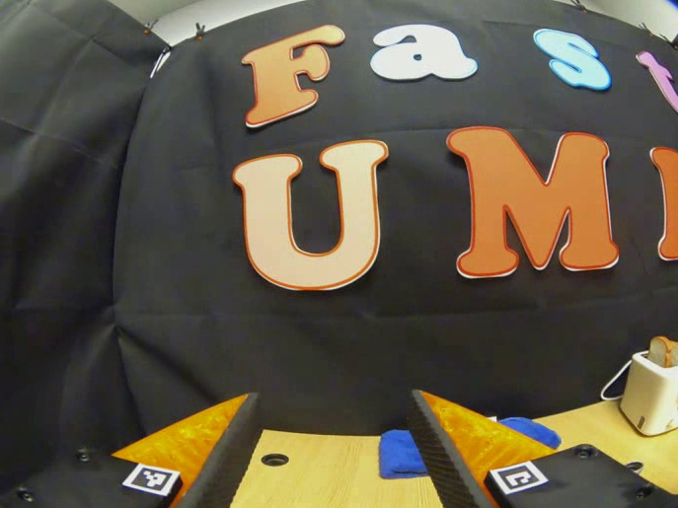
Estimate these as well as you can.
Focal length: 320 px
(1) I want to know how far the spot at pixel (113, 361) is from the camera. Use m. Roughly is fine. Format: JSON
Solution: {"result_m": 0.57}
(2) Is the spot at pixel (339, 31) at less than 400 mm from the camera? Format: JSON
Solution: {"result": false}
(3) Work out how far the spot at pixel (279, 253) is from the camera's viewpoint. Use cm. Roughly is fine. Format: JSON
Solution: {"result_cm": 63}
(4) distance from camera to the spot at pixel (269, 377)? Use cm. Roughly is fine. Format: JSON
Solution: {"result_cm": 63}
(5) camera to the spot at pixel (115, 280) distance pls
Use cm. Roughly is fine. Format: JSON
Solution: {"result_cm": 62}
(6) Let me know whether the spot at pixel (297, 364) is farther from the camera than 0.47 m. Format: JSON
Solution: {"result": true}
